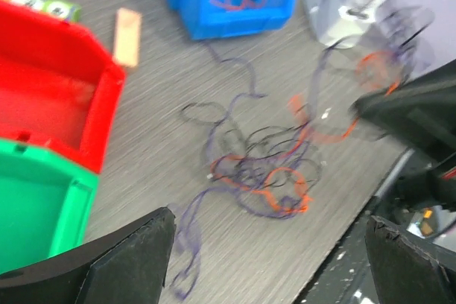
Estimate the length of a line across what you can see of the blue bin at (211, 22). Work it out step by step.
Real size ≈ 15.0 cm
Edges: (182, 19), (287, 19)
Size in pixels = 287 - 182 = 105 px
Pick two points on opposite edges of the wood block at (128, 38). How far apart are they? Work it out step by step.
Real size ≈ 2.7 cm
Edges: (115, 37), (139, 39)
Size in pixels = √((139 - 115)² + (39 - 37)²) = 24 px
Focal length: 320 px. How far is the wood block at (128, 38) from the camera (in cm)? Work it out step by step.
Depth = focal length × real size / size in pixels = 320 × 2.7 / 24 = 36.0 cm
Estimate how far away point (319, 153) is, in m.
0.504
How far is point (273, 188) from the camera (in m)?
0.443
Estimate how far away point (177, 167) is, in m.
0.383
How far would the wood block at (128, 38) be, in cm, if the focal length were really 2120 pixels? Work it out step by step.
Depth = focal length × real size / size in pixels = 2120 × 2.7 / 24 = 238.5 cm
